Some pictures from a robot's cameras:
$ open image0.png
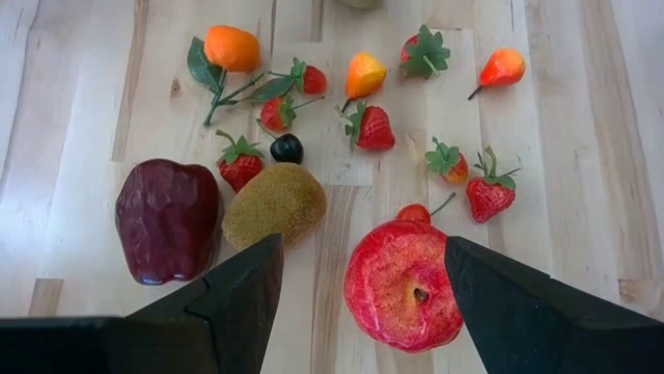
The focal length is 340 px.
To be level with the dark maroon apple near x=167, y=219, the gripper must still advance 92 mm.
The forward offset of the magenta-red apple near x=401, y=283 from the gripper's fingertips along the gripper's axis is 60 mm.
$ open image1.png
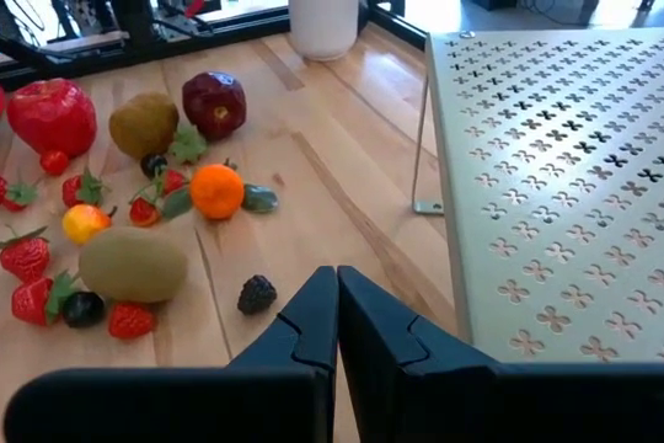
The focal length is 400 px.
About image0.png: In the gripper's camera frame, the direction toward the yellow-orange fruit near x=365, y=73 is up.
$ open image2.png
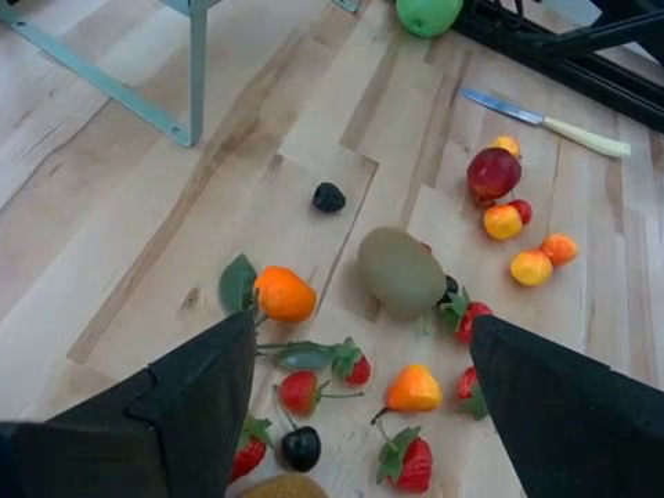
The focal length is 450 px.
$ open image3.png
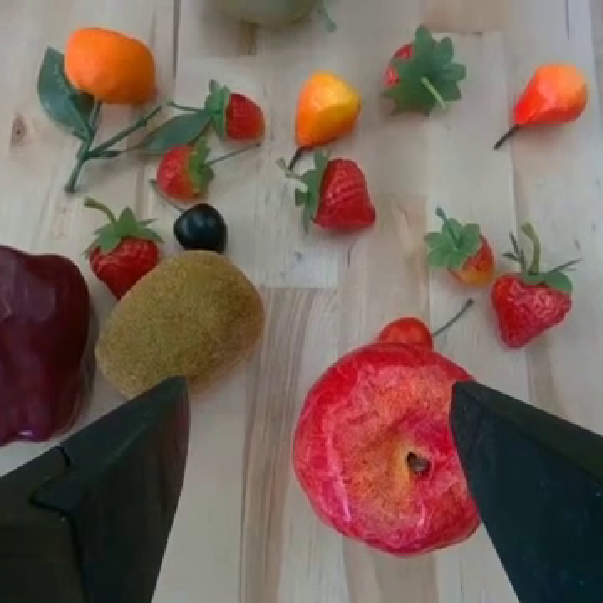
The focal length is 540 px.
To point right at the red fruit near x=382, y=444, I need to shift 27 mm right and 51 mm down.
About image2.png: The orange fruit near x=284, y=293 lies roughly 180 mm from the fingertips.
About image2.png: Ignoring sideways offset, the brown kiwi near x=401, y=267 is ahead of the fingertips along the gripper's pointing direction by 201 mm.
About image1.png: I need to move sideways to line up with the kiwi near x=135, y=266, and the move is 121 mm left.
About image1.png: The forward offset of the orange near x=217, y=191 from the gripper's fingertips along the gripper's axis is 208 mm.
